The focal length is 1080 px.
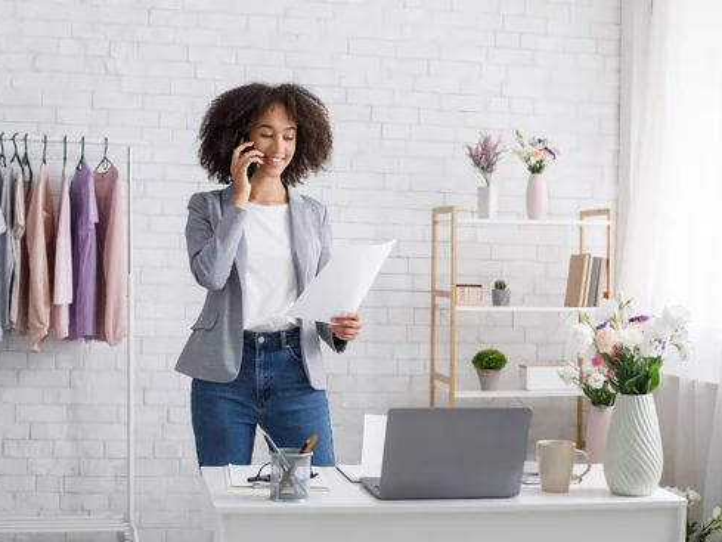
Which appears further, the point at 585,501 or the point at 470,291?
the point at 470,291

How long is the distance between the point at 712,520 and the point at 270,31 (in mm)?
2729

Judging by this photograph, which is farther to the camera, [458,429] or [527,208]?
[527,208]

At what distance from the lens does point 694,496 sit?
408cm

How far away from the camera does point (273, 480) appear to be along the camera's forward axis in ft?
7.42

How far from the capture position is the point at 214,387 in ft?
9.64

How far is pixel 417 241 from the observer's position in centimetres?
496

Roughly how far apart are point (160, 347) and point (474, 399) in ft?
4.84

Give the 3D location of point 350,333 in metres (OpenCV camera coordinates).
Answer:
(-0.03, 0.17, 2.89)

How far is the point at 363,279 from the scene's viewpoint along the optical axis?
8.96 ft

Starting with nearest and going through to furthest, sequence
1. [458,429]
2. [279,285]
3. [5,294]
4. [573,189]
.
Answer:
1. [458,429]
2. [279,285]
3. [5,294]
4. [573,189]

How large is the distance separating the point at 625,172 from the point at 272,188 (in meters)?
2.48

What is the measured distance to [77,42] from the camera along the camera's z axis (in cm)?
464

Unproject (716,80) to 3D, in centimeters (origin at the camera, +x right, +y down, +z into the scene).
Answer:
(142, -76, 433)

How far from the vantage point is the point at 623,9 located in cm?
512

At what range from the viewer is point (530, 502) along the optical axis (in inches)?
90.6

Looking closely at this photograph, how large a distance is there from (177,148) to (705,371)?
2414 mm

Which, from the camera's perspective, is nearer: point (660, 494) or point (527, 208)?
point (660, 494)

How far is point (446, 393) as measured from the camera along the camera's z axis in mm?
4978

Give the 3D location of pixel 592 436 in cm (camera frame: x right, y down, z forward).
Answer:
(96, 68, 448)

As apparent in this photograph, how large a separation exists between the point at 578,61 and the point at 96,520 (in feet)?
9.86

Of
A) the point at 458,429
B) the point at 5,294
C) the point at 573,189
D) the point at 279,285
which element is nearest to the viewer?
the point at 458,429

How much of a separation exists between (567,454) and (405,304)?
2.56 metres
